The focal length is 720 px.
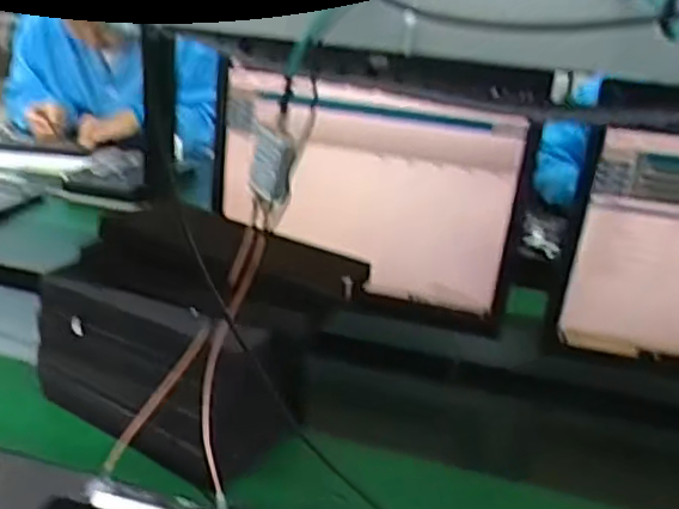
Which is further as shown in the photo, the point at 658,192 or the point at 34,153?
the point at 34,153

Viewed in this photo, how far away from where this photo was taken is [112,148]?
148.0 cm

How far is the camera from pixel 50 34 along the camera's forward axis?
5.094 feet

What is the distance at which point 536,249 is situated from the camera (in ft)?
2.647

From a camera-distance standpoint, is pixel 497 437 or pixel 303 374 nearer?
pixel 303 374

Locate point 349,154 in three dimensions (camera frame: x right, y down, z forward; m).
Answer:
(0.012, -0.118, 0.857)

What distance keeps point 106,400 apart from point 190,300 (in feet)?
0.470

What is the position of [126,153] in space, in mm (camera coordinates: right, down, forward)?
(-433, -205, 1445)

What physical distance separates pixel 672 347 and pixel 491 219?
0.487m

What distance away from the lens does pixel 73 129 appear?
147.8 centimetres

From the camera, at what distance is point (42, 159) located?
1437 mm

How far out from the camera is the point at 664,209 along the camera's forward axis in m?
0.701

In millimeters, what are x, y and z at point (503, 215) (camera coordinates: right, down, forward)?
(178, -42, 795)

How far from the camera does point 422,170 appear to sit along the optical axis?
835mm

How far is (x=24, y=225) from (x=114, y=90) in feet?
1.490

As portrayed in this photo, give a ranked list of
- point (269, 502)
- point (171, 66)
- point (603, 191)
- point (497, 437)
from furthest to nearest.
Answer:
point (171, 66) > point (497, 437) > point (603, 191) > point (269, 502)

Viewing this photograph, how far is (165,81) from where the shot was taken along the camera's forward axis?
116.4 cm

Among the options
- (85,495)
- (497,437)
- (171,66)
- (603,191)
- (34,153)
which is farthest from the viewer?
(34,153)

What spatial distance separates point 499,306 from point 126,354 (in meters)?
0.413

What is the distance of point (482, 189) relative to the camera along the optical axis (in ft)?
2.617

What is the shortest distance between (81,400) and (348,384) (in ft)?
1.195

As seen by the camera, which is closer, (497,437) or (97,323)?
(97,323)

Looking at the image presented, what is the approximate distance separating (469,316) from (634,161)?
0.256m
